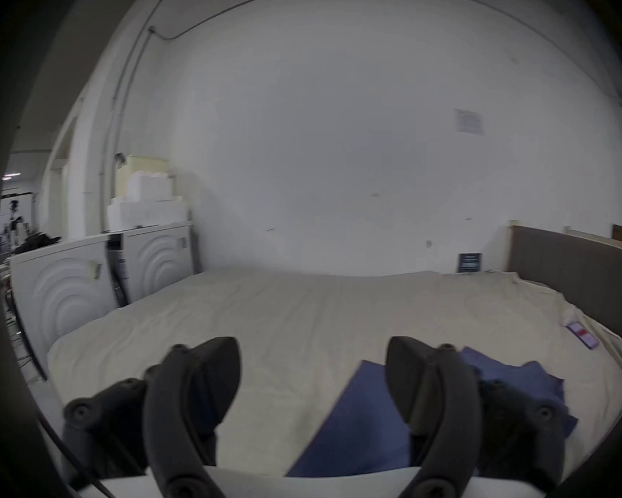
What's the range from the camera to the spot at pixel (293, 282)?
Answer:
About 107.7cm.
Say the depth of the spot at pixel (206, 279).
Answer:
About 111.5cm.
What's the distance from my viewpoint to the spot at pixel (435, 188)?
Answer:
About 102.9cm.
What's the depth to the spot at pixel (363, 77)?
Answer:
About 98.1cm.
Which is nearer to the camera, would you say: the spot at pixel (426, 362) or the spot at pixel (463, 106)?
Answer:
The spot at pixel (426, 362).
